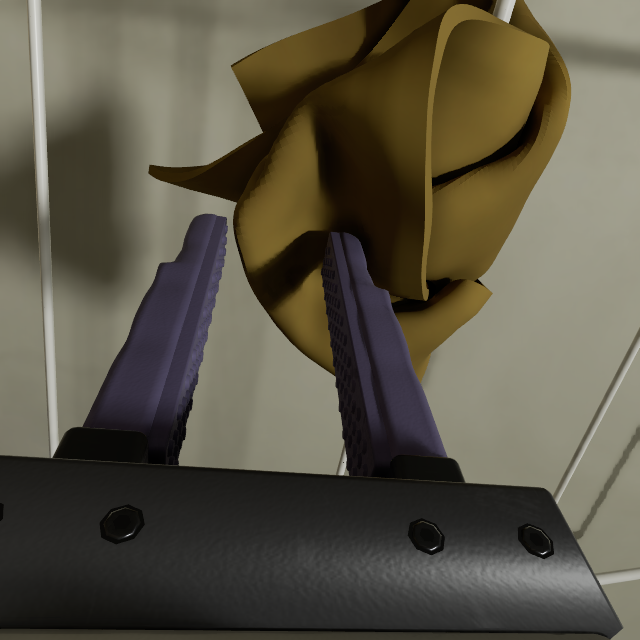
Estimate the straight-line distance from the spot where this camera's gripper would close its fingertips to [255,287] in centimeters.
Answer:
1.7

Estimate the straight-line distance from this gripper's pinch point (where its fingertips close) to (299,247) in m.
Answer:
0.012

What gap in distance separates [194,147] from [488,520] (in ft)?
1.807

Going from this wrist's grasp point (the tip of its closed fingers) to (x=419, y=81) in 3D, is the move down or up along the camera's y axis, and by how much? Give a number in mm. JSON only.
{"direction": "up", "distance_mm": 35}

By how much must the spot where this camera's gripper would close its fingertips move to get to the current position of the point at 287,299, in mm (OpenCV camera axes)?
(3, 19, 12)

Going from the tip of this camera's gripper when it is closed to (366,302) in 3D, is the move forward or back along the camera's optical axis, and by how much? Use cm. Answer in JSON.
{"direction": "back", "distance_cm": 4.0}

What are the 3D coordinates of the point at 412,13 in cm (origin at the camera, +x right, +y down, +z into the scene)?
(3.9, -12.9, 19.6)

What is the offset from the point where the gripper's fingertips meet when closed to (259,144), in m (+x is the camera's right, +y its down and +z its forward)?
(-0.009, -0.046, 0.027)

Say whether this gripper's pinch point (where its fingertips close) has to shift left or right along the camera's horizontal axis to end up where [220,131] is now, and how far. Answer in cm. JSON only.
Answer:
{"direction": "left", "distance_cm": 9.7}

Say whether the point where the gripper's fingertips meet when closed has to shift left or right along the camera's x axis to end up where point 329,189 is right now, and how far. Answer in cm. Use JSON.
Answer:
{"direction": "right", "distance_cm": 1.9}

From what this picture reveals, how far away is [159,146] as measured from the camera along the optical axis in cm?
54.0

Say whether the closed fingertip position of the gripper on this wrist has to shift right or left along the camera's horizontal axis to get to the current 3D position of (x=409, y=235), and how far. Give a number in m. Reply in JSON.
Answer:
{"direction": "right", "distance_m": 0.043}

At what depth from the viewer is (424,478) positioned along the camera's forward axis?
3.07 inches

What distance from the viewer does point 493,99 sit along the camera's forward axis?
156mm

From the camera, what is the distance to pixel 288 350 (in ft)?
2.068

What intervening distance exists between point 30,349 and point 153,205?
0.954 feet

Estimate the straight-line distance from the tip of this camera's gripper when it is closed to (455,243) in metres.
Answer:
0.066

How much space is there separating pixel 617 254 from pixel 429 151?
0.530 meters

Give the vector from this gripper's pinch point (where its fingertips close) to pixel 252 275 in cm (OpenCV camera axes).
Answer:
(-0.8, 1.1, 0.0)

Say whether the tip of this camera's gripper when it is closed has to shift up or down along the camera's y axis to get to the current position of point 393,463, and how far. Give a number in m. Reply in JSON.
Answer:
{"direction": "down", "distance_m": 0.051}
